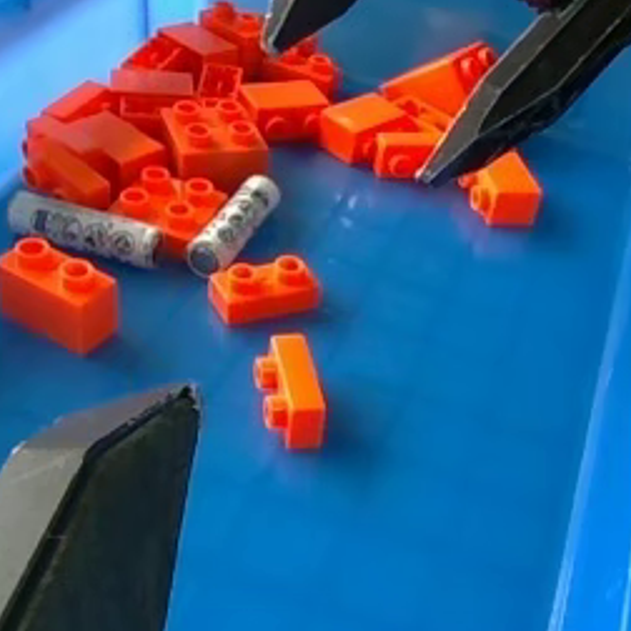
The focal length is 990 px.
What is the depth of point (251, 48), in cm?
39.9
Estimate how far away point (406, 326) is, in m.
0.311
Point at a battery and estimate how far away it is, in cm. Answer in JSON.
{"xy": [93, 231], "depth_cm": 29.9}
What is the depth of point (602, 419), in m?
0.289
